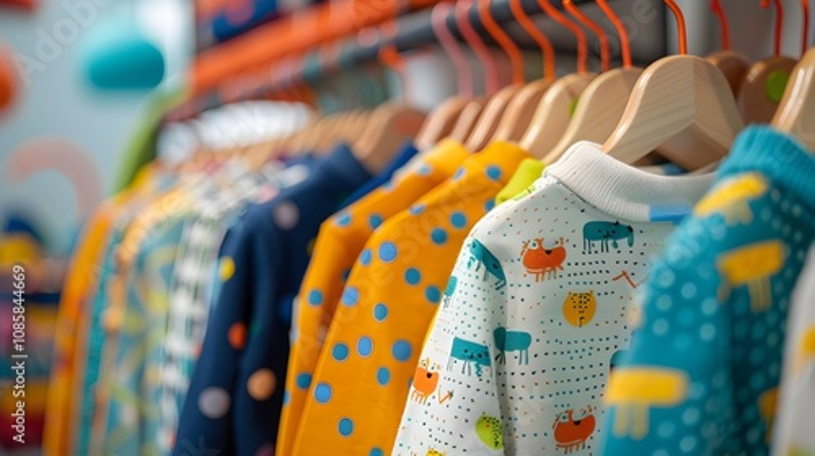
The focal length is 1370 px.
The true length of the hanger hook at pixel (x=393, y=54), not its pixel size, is 9 cm.
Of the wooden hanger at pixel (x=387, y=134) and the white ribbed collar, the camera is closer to the white ribbed collar.
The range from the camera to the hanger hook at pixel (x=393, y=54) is 148 cm.
